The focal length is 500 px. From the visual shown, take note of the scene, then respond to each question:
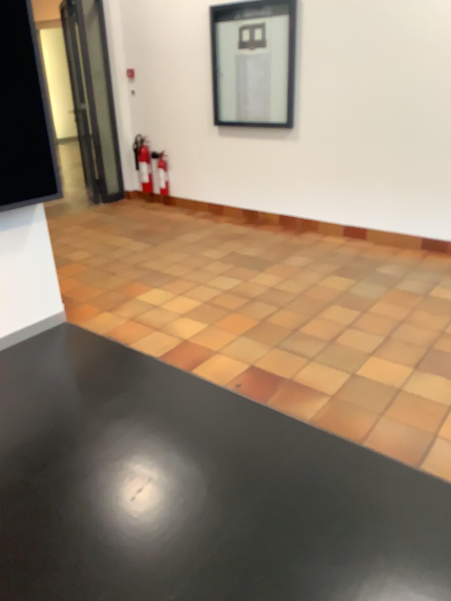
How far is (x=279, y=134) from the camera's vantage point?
4.98m

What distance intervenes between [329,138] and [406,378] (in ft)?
9.22

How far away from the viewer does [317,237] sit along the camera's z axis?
484 cm

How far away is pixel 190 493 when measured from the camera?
75.7 inches

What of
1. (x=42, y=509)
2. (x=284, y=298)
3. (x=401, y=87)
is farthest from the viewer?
(x=401, y=87)

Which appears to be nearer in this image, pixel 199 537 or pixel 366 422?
pixel 199 537

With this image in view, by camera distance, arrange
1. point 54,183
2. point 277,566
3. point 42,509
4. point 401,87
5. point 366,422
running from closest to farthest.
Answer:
point 277,566 < point 42,509 < point 366,422 < point 54,183 < point 401,87

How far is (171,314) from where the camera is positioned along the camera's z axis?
11.0 ft

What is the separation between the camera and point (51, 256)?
14.5 ft

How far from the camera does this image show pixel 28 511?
186 centimetres

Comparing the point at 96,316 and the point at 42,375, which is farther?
the point at 96,316

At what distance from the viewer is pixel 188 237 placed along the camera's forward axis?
192 inches

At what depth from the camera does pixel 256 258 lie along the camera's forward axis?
433 centimetres

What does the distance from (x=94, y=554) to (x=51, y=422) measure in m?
0.80

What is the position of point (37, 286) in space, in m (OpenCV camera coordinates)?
(-1.17, -0.05, 3.11)

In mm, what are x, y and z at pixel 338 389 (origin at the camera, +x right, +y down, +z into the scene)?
(580, 489, 2529)

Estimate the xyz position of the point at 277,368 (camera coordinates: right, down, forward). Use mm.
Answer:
(290, 411, 2729)

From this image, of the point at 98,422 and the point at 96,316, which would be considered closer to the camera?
the point at 98,422

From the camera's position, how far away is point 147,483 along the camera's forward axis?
1.97 metres

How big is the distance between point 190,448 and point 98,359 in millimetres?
948

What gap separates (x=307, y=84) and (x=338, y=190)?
3.34ft

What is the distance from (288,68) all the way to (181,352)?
3.20 m

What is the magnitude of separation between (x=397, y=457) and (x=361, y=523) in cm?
40
